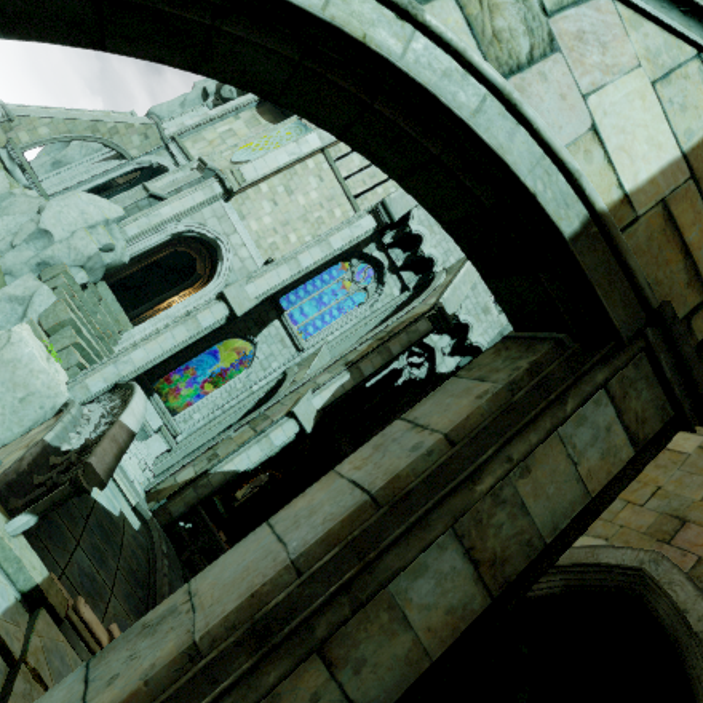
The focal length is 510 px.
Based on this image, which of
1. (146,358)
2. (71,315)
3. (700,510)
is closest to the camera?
(700,510)

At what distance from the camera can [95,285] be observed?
19196 mm

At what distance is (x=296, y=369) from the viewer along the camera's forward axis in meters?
21.1

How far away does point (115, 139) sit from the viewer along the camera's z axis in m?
24.3

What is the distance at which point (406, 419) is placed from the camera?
9.75 ft

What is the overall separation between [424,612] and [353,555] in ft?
1.28

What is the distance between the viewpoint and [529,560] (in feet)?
8.56

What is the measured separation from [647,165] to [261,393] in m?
19.5

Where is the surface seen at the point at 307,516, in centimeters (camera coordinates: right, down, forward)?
(-22, 78, 258)

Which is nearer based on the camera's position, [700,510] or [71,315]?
[700,510]

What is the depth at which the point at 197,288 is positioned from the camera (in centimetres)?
2582

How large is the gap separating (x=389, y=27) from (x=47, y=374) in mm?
13619

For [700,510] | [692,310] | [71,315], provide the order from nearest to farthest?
1. [692,310]
2. [700,510]
3. [71,315]

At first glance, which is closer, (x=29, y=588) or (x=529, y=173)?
(x=529, y=173)

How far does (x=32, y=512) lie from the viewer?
222 inches

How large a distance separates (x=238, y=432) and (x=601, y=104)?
16.0 meters

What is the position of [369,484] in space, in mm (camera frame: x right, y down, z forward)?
(82, 622, 2539)

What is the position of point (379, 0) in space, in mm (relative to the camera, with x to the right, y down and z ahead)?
(126, -1598, 2159)

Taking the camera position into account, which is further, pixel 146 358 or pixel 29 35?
pixel 146 358

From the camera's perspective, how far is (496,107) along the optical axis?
96.0 inches

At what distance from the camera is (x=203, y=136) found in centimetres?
2666

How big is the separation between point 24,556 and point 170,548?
21.3ft

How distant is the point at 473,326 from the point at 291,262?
37.1 ft
